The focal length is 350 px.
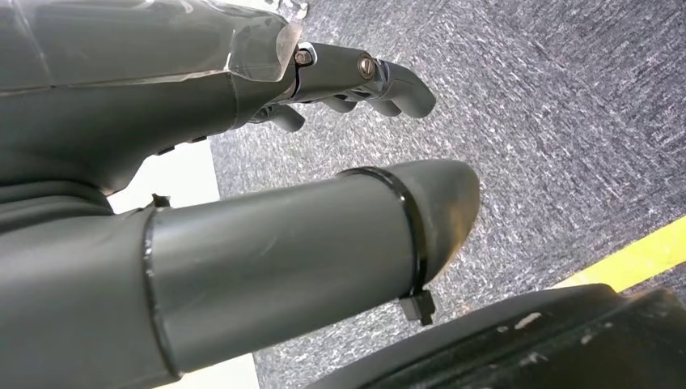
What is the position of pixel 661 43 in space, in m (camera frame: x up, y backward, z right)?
(0.211, -0.472, 0.432)

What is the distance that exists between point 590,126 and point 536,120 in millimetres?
77

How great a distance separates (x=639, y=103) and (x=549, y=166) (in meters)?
0.14

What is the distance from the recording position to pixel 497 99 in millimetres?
613

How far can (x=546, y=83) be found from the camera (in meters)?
0.56

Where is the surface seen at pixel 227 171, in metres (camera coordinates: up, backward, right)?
(0.093, -1.223, -0.412)

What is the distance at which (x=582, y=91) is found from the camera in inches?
20.67

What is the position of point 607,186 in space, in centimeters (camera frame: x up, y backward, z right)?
(1.6, -48.8, 37.1)

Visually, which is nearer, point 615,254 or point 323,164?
point 615,254

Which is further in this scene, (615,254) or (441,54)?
(441,54)

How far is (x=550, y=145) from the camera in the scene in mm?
545

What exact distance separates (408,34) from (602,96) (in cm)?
41.6

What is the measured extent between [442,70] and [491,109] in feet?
0.47

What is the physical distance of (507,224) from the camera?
1.875 ft

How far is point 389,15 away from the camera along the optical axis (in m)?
0.82

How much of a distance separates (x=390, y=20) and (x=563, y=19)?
37.7 cm

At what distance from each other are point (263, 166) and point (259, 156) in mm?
43

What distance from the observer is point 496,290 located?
0.57m

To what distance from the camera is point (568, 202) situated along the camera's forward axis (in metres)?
0.52

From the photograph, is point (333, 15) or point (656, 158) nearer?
point (656, 158)

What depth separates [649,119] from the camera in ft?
1.53
